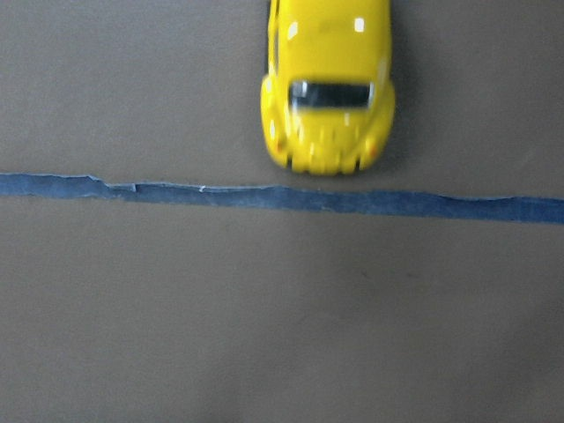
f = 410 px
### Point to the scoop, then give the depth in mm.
no scoop in view

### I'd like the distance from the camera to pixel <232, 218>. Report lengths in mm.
156 mm

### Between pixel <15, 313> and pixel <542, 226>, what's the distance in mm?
201 mm

